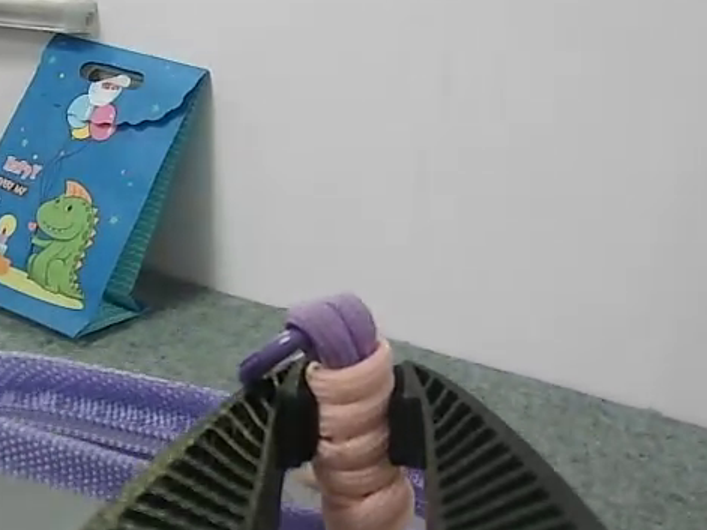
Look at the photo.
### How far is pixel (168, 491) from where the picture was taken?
0.089 metres

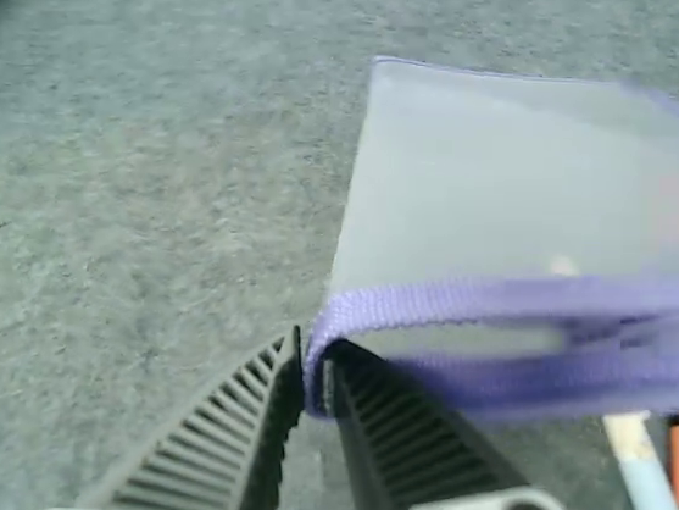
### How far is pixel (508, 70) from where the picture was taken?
0.305 metres

